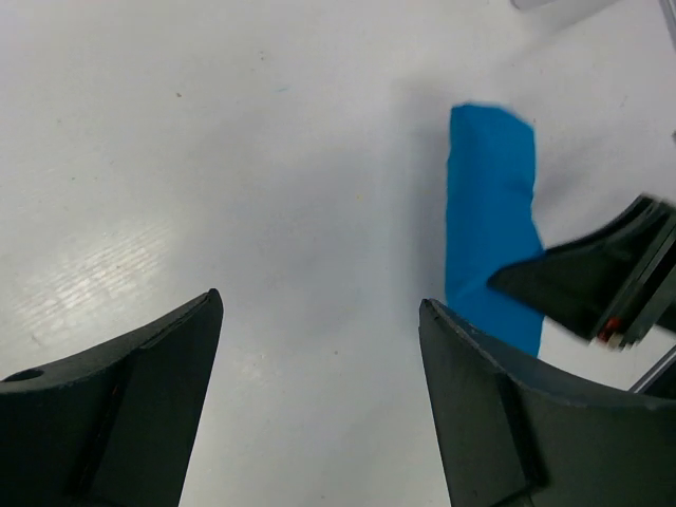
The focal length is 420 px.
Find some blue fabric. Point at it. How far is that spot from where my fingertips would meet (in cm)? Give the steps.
Where the fingertips would meet: pixel (319, 305), depth ~ 14.9 cm
Blue fabric: pixel (491, 231), depth ~ 30.2 cm
Forward = object depth - fingertip depth = 30.2 - 14.9 = 15.3 cm
Right of the fingertips ~ 11.9 cm
Down from the fingertips ~ -3.5 cm
Distance = sqrt(forward**2 + right**2 + down**2) = sqrt(15.3**2 + 11.9**2 + (-3.5)**2) = 19.7 cm
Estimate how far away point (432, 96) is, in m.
0.43
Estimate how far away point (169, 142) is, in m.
0.34
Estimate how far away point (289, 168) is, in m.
0.38
